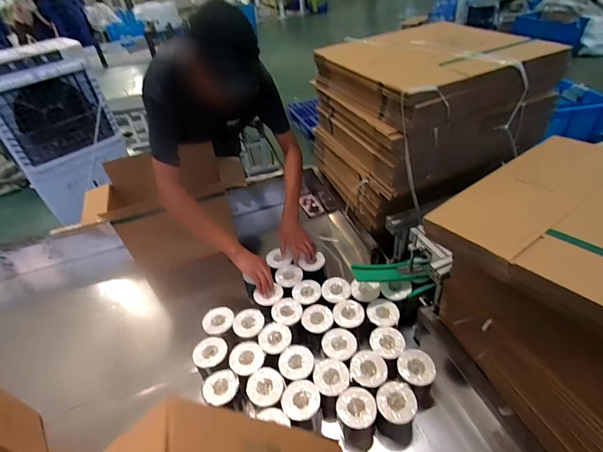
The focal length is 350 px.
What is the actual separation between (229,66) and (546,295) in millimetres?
887

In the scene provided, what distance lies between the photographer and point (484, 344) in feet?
2.645

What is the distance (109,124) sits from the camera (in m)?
2.377

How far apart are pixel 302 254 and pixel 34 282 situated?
1.179 meters

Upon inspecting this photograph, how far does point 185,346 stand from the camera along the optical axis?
1.212 m

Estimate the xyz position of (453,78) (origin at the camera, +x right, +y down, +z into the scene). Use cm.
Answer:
(37.4, -36.2, 85.5)

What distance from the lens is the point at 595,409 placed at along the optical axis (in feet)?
2.027

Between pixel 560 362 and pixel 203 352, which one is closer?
pixel 560 362

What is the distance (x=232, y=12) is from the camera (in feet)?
2.683

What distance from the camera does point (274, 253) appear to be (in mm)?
1222

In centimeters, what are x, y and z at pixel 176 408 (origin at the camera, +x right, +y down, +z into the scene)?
(-15.2, 22.3, 42.5)

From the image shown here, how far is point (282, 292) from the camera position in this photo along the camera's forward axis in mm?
1104

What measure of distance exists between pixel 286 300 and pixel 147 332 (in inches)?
21.06

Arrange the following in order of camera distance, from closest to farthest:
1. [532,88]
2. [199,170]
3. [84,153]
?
1. [532,88]
2. [199,170]
3. [84,153]

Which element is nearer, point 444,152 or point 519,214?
point 519,214

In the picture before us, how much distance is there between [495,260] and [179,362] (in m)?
1.028

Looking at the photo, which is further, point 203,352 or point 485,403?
point 203,352

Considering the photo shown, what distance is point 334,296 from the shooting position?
1.067 m

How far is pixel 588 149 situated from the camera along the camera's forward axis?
30.56 inches

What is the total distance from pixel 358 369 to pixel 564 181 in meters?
0.643

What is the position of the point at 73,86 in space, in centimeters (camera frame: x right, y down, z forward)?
(-142.9, -87.2, 218.2)

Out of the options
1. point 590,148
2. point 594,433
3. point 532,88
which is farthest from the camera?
point 532,88

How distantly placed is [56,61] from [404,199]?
222.2cm
